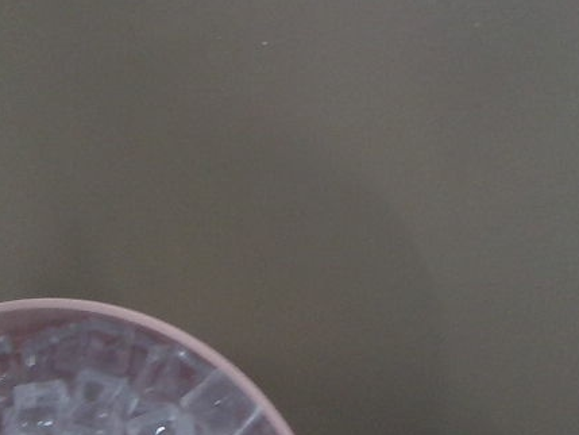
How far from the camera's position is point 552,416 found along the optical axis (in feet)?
1.023

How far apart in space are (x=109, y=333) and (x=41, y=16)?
0.188 m

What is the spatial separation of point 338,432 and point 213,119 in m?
0.172

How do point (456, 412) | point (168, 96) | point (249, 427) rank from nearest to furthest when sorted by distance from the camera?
point (249, 427) < point (456, 412) < point (168, 96)

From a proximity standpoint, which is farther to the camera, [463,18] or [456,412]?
[463,18]

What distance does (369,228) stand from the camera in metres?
0.325

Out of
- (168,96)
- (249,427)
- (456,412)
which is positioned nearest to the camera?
(249,427)

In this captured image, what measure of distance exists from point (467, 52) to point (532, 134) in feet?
0.181

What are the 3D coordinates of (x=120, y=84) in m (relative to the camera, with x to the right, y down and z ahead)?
(-0.090, -0.071, 0.334)

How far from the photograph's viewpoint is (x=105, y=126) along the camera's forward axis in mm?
332

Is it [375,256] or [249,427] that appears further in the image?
[375,256]

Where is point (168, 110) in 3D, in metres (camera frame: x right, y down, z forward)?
(-0.064, -0.057, 0.333)

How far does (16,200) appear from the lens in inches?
12.86

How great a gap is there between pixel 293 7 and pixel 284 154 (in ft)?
0.265

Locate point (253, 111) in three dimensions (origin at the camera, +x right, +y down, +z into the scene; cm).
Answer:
(-1.9, -5.6, 33.3)

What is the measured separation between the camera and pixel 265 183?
0.328 meters

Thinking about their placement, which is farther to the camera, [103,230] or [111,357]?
[103,230]

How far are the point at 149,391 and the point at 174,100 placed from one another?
0.157 m

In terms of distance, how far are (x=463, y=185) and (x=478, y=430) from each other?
0.123 metres

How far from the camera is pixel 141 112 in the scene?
332 millimetres

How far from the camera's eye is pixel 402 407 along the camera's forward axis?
1.026 feet

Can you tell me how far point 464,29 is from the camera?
33.8 centimetres

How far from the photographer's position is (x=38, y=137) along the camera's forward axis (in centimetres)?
33.1
